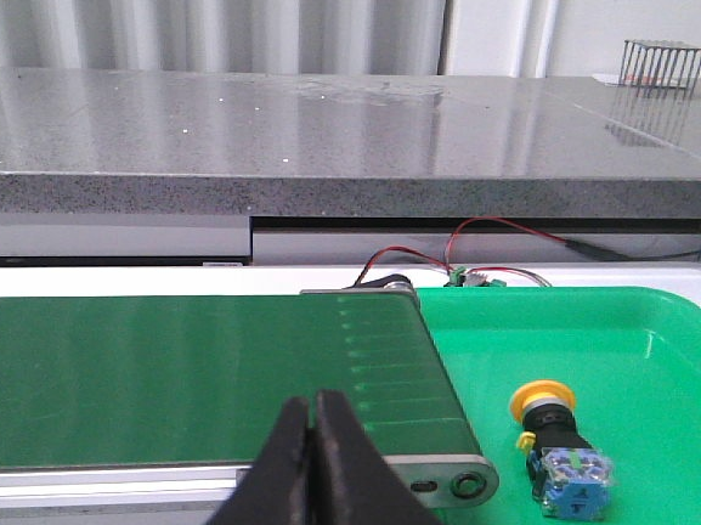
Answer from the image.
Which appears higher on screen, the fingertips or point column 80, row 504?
In the photo, the fingertips appear higher than point column 80, row 504.
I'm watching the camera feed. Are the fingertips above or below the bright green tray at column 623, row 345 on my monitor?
In the image, the fingertips are below the bright green tray at column 623, row 345.
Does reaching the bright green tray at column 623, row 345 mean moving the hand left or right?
The bright green tray at column 623, row 345? right.
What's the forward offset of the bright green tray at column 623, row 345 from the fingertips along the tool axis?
I'd say 11.5 in.
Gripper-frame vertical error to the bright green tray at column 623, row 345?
Go 5.1 in down.
